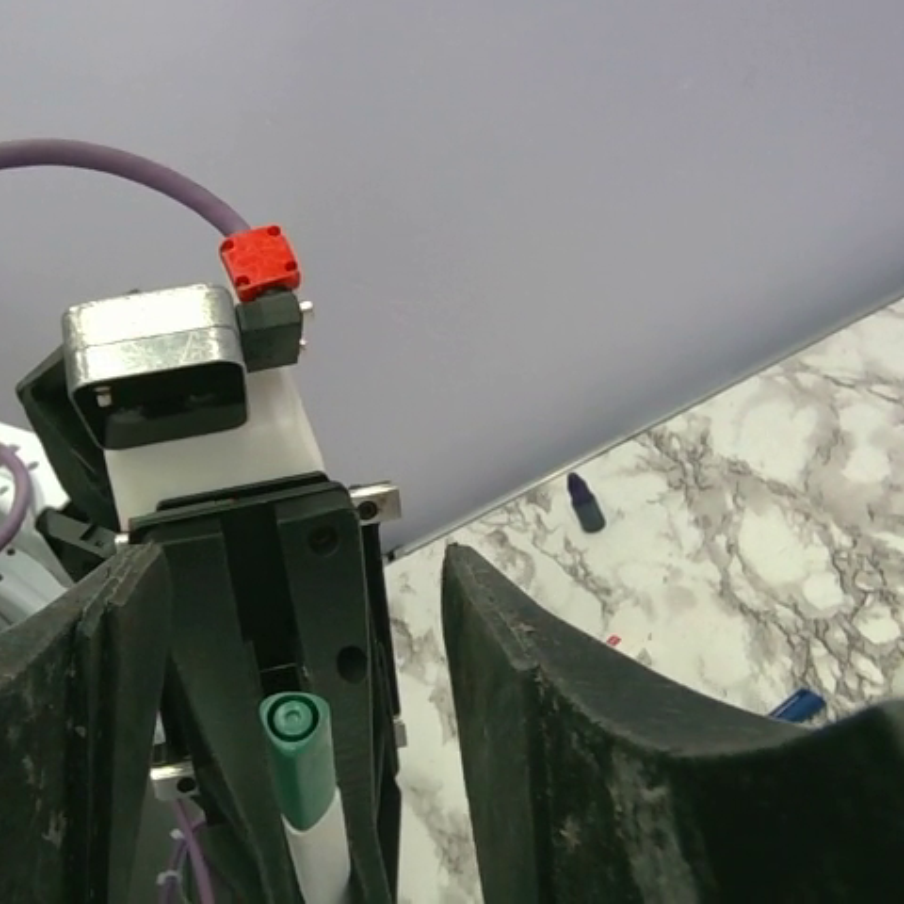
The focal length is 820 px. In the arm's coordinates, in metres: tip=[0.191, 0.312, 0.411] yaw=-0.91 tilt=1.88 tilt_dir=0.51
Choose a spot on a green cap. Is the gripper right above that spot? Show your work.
Green cap: pixel (296, 724)
Spot straight below the gripper: below the picture
Offset right in the picture ≈ -0.011 m
Offset up in the picture ≈ -0.018 m (measured parallel to the ground, though from here the point appears above the landing spot)
Picture right, in the arm's axes = (cos(yaw), sin(yaw)) = (cos(-0.91), sin(-0.91)) = (0.614, -0.790)
Picture up, in the arm's axes = (-sin(yaw), cos(yaw)) = (0.790, 0.614)
Move = offset right × picture right + offset up × picture up = -0.011 × (0.614, -0.790) + (-0.018) × (0.790, 0.614) = (-0.021, -0.002) m
Goal = tip + move = (0.191, 0.312) + (-0.021, -0.002) = (0.170, 0.310) m
Length of the move = √((-0.021)² + (-0.002)²) = 0.021 m
Lined up (within 0.02 m)? 0.021 ≥ 0.02, so no
